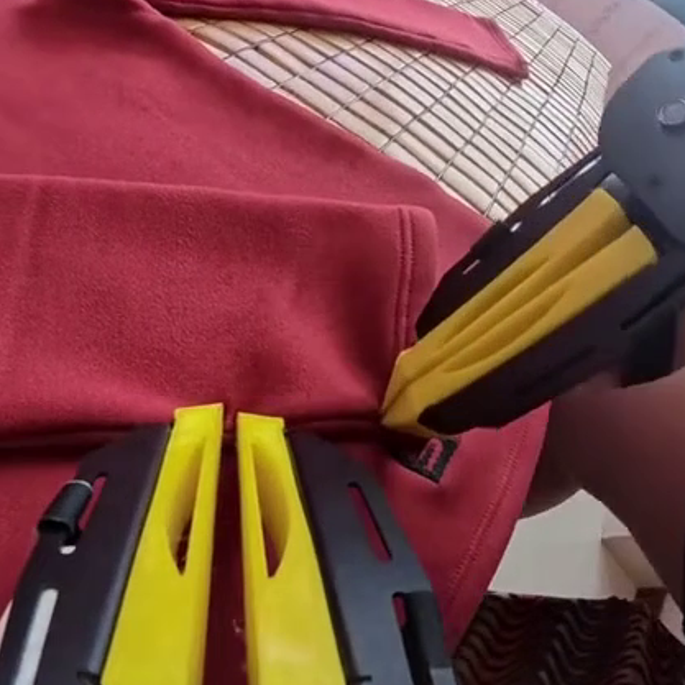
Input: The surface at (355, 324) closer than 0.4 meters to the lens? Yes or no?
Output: Yes.
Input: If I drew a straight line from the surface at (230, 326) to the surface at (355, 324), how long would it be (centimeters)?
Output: 5.2 centimeters.
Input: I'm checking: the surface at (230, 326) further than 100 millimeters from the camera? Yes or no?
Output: Yes.
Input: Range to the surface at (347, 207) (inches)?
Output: 8.1 inches.
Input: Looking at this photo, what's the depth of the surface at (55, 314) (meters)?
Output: 0.151 meters.
